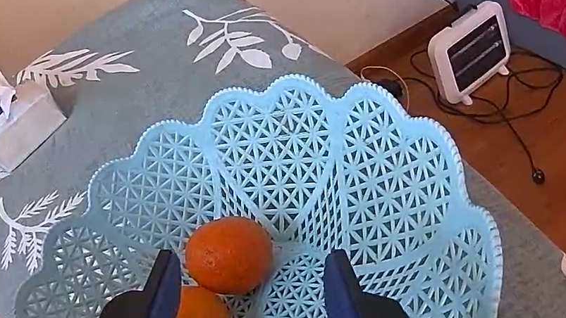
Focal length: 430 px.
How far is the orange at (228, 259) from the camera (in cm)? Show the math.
Actual size ≈ 3.3 cm
Edge pixels: (228, 217), (228, 293)
Apparent size = 293 − 217 = 76 px
Depth = focal length × actual size / apparent size = 430 × 3.3 / 76 = 18.7 cm
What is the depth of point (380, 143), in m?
0.167
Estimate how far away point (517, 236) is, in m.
0.161
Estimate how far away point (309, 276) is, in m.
0.186
